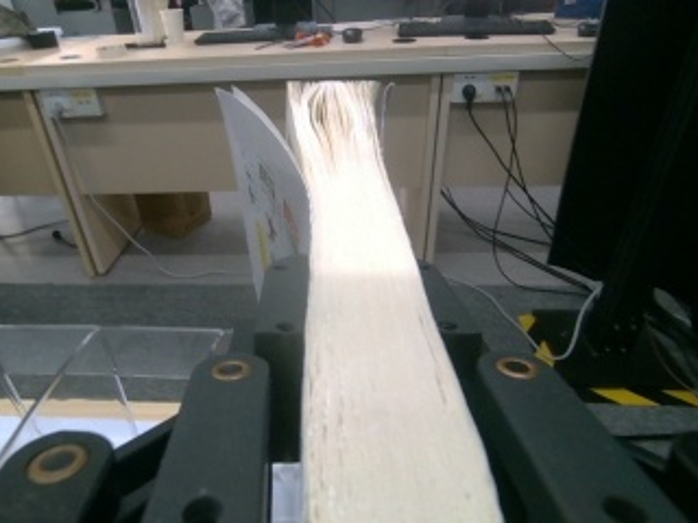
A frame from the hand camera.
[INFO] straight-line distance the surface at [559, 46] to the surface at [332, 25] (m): 0.71
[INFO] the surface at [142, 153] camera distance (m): 1.43
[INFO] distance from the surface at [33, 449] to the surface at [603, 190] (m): 1.35
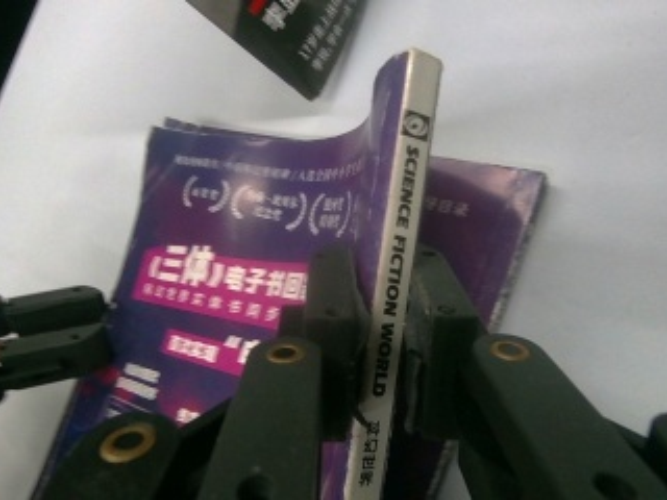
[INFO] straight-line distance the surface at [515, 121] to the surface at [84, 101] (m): 0.34
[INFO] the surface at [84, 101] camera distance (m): 0.35
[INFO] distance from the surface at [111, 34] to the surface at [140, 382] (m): 0.29
